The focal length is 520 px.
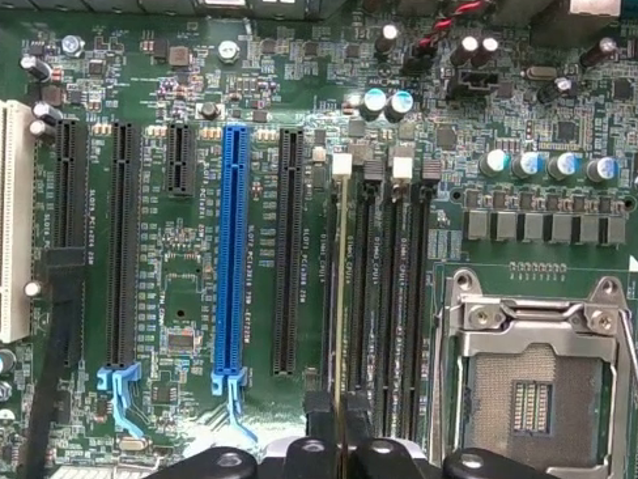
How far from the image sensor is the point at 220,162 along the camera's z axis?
0.636 ft

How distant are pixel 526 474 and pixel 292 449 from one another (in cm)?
4.6

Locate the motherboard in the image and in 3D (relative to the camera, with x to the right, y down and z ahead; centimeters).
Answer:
(200, 193), at (-4.5, -1.8, 19.4)

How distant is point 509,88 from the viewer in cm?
19.7

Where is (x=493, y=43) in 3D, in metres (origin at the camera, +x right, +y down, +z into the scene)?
(0.062, -0.069, 0.186)

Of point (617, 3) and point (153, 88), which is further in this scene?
point (153, 88)

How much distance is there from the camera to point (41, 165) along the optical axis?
0.19 meters

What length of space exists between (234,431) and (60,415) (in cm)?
6.7

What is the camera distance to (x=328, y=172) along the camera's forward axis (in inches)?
7.68

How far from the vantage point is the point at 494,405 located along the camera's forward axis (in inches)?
7.71

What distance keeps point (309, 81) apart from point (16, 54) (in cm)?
11.1

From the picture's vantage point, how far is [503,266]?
0.648 ft

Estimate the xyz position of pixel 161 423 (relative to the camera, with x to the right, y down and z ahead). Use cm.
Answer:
(-6.1, 7.1, 19.4)

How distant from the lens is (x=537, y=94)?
0.20 metres

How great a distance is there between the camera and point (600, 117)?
20.0cm

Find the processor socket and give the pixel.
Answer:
(532, 389)

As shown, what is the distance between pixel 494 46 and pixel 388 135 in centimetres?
4.8

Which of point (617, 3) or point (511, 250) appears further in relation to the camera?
point (511, 250)
